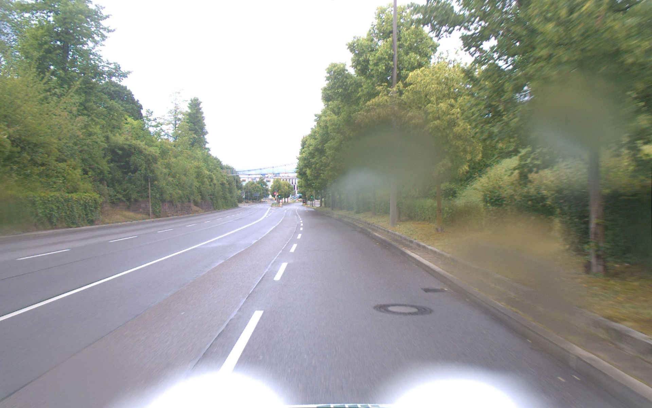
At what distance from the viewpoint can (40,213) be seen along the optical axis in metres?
21.8

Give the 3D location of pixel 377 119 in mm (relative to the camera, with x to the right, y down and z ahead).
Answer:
(1495, -2478, 17657)

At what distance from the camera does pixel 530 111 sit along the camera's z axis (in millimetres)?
7012

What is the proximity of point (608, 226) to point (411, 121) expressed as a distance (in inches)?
341

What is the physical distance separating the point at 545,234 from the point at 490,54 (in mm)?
6069

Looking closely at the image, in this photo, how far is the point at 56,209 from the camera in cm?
2342

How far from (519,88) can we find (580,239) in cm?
337

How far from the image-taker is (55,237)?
20.3m

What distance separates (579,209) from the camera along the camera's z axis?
9.73 metres

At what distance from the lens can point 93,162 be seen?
32.3 m

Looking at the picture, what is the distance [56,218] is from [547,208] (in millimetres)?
20066

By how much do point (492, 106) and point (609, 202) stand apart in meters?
2.39

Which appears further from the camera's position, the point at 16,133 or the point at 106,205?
the point at 106,205

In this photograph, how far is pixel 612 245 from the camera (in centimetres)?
887

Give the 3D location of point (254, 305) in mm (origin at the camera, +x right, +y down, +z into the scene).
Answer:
(-1132, 1466, 8044)

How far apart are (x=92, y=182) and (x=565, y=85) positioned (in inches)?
1221

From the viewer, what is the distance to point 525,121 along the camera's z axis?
23.2ft

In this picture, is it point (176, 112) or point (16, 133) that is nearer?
point (16, 133)

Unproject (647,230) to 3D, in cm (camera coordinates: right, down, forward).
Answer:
(447, 40, 777)

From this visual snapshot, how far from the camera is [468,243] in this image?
14.3 m

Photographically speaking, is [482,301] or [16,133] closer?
[482,301]

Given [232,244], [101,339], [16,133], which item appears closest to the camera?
[101,339]

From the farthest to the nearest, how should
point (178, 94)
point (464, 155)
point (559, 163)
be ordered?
point (178, 94), point (464, 155), point (559, 163)
